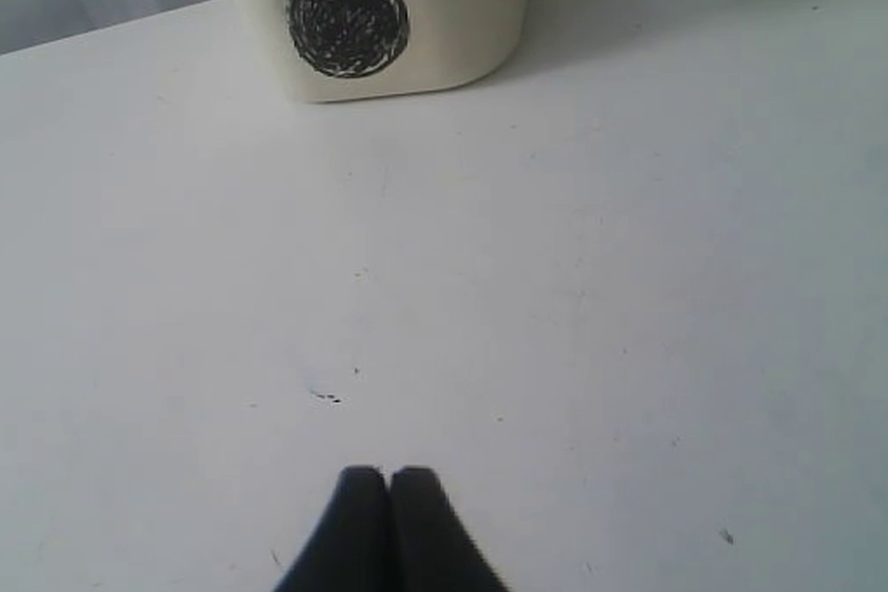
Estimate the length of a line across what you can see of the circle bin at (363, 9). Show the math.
Physical span ≈ 15.5 cm
Edges: (242, 11), (524, 11)
Span in pixels = 524 - 242 = 282 px
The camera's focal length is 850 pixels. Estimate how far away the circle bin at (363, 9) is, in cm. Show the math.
Depth = focal length × physical span / span in pixels = 850 × 15.5 / 282 = 46.7 cm
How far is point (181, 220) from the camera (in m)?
0.450
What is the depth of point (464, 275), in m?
0.362
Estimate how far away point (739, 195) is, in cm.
36.0
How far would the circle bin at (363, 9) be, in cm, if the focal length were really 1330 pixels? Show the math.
Depth = focal length × physical span / span in pixels = 1330 × 15.5 / 282 = 73.1 cm
